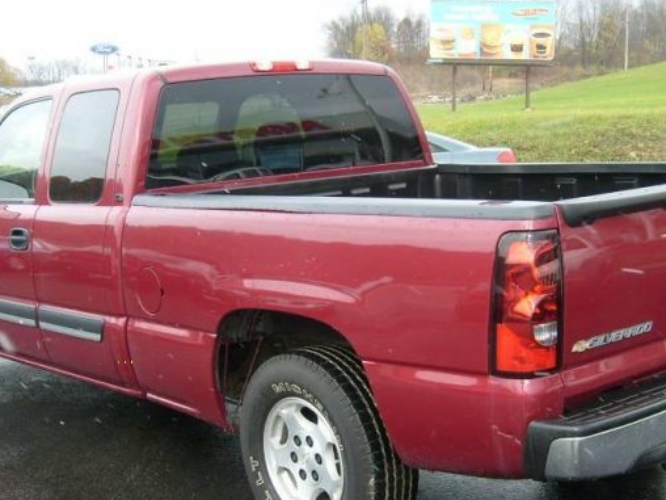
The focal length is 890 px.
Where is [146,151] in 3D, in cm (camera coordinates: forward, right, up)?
(426, -87, 46)

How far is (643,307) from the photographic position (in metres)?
2.95

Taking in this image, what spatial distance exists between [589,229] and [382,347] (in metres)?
0.80

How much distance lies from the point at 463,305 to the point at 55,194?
275cm

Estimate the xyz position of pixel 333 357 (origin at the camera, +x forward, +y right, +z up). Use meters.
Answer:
(3.36, 0.00, -0.41)

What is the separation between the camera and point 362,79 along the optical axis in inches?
200

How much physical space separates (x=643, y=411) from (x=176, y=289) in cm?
201

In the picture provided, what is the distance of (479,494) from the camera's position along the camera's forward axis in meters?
4.10

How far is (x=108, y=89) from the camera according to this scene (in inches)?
179

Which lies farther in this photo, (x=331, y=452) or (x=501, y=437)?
(x=331, y=452)

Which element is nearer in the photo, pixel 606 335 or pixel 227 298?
pixel 606 335

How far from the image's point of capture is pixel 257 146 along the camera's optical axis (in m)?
4.68

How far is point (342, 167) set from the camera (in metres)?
4.91

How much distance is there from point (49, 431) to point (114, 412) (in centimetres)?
44

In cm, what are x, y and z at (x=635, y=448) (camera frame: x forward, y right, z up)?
(276, 96, -63)

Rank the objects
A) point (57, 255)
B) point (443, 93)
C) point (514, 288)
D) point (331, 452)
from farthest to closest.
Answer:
point (443, 93), point (57, 255), point (331, 452), point (514, 288)

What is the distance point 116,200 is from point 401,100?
1817mm

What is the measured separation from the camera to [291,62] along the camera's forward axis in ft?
15.9

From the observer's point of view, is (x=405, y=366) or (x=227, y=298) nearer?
(x=405, y=366)

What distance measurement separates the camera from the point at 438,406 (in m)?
2.90

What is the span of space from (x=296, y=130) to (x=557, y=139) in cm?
1349

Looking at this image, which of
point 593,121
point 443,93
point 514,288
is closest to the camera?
point 514,288

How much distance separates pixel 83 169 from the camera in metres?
4.58
